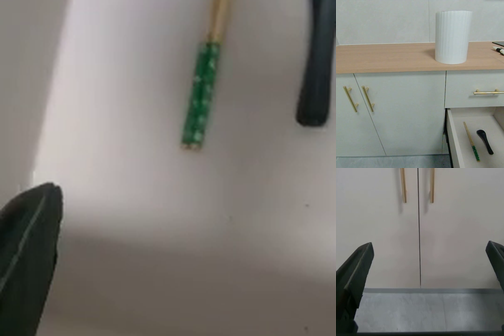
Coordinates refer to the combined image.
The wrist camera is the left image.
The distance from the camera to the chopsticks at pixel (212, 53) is 15.6 inches.
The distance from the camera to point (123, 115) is 15.7 inches.
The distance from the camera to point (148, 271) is 14.7 inches.
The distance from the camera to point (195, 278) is 14.5 inches.
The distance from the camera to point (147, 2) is 16.4 inches.
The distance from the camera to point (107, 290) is 14.8 inches.
